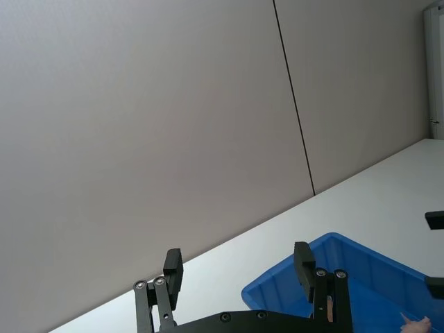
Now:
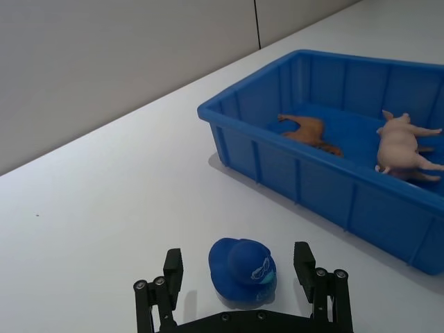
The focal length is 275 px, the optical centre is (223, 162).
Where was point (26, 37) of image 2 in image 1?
[137, 209]
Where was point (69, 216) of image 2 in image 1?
out of view
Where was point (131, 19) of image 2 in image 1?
[207, 188]
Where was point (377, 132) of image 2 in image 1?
[400, 328]
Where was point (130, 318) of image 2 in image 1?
out of view
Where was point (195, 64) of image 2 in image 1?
[255, 214]
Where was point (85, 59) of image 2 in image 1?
[172, 218]
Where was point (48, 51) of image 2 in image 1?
[149, 216]
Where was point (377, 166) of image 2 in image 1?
out of view
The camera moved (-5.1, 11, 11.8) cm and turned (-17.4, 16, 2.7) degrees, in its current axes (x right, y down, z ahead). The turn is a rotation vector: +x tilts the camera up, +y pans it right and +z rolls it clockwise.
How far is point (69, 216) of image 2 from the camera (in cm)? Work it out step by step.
Same point in image 1: out of view, so can't triangulate
Depth by eye ≈ 29.1 cm
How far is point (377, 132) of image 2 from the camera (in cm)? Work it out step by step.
Same point in image 1: (400, 328)
Lens distortion: small
With the camera's turn undone = (400, 328) rotated by (17.4, -16, -2.7) degrees = (297, 212)
Parallax in x = 297 - 377 = -80 px
Pixels from centre = 297 - 223 = 74 px
Depth = (focal length * move right - pixels from centre * move ahead) / parallax = (275 * (-5.1) - 74 * 11.8) / (-80) = (-1402.5 - 873.2) / (-80) = -2275.7 / (-80) = 28.4 cm
